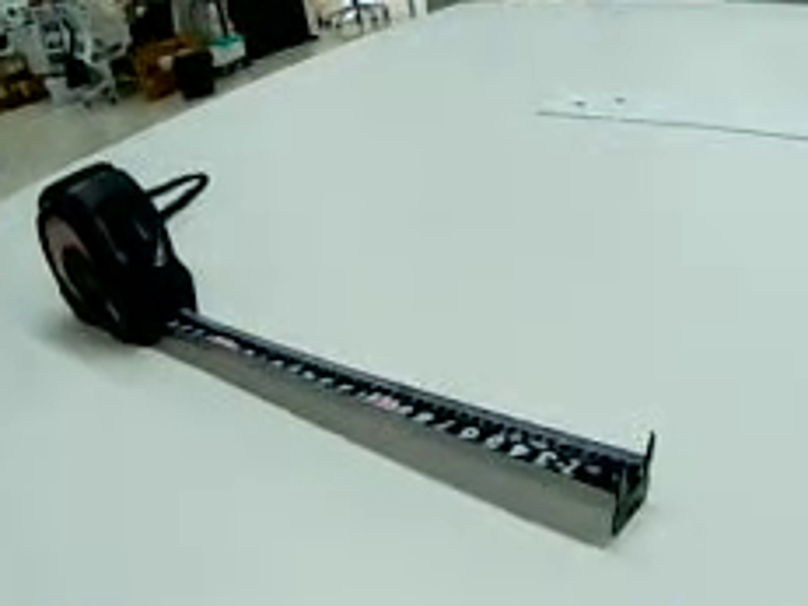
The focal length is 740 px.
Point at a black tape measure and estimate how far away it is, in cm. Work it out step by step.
Position in the image: (124, 281)
Endpoints: (74, 177), (156, 340)
Size in pixels = √((156 - 74)² + (340 - 177)²) = 182 px
True size ≈ 9.2 cm
Depth = focal length × true size / size in pixels = 740 × 9.2 / 182 = 37.4 cm
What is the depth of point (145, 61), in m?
4.441
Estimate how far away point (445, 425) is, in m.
0.250
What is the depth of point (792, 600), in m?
0.165
